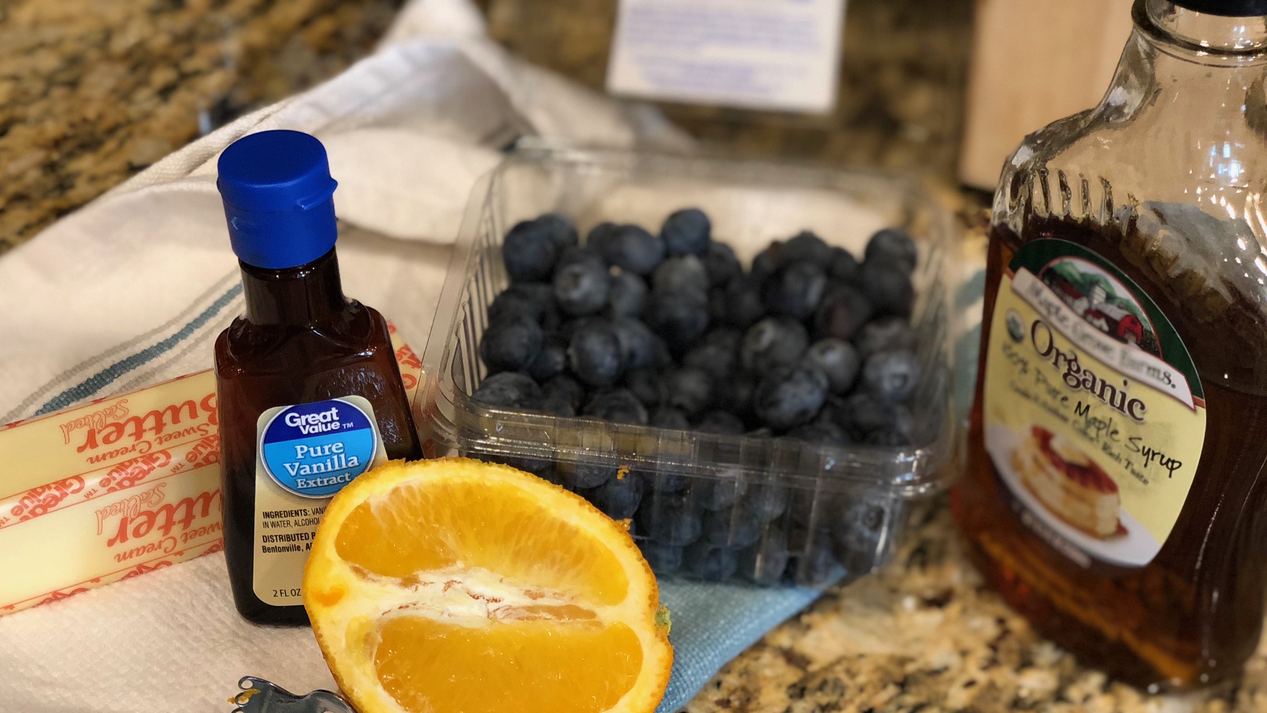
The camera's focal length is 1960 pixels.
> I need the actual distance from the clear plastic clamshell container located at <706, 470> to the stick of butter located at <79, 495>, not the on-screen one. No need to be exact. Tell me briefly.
About 15 cm, straight-line.
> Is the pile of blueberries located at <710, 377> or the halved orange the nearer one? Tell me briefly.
The nearer one is the halved orange.
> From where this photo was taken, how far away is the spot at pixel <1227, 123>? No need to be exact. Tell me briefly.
44 cm.
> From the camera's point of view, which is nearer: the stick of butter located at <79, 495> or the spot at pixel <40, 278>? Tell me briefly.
The stick of butter located at <79, 495>, it seems.
